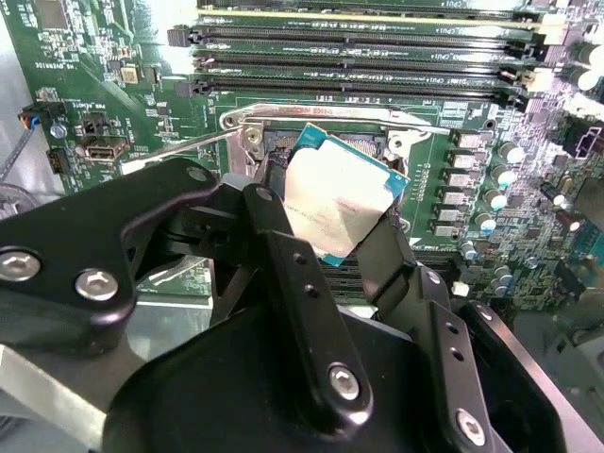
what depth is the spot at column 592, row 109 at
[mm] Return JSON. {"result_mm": 172}
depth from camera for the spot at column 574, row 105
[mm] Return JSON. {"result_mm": 172}
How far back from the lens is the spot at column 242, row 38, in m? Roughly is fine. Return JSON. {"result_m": 0.16}
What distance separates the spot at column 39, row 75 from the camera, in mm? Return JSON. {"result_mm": 174}
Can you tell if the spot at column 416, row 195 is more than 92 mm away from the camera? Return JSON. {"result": true}
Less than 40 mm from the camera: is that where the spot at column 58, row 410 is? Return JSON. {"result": false}
